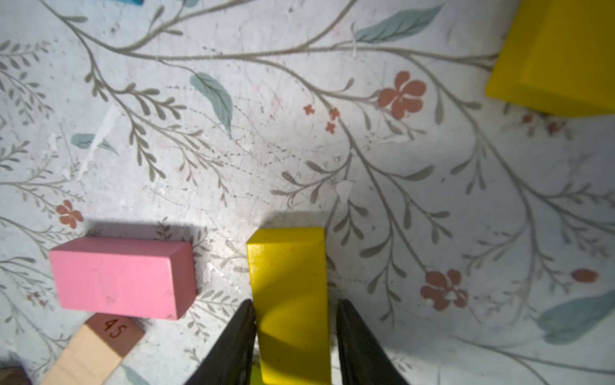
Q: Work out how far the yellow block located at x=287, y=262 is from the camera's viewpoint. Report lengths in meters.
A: Looks like 0.080 m.
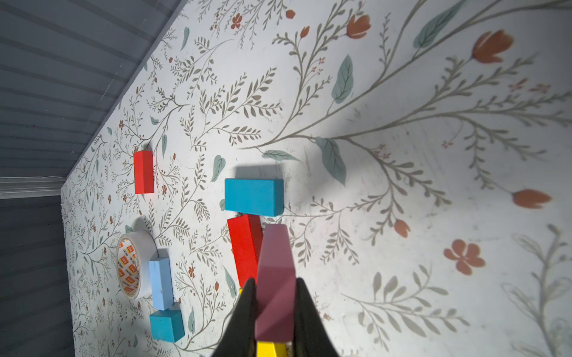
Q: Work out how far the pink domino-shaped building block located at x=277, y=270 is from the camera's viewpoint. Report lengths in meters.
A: Looks like 0.079 m.
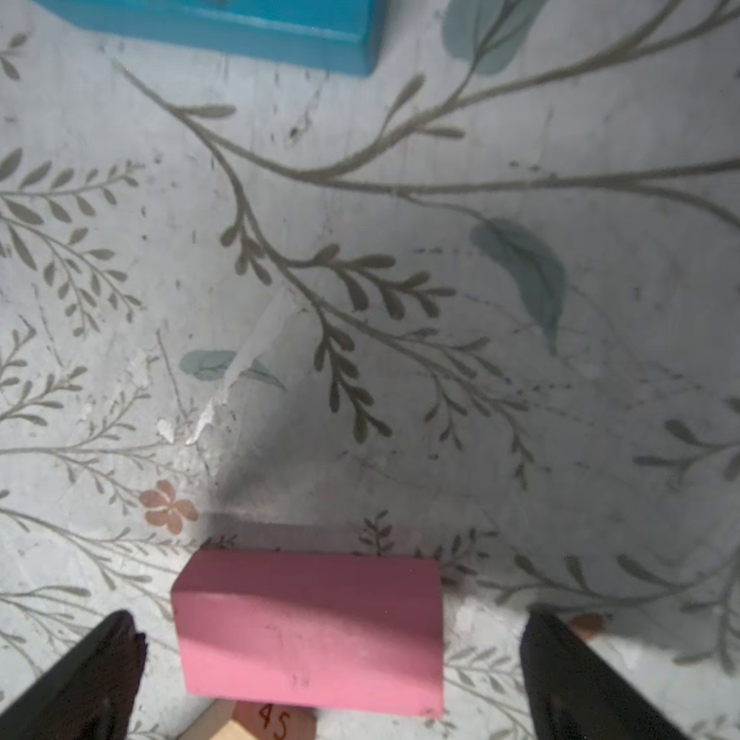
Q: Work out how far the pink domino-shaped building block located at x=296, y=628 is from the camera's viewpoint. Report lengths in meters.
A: Looks like 0.094 m.
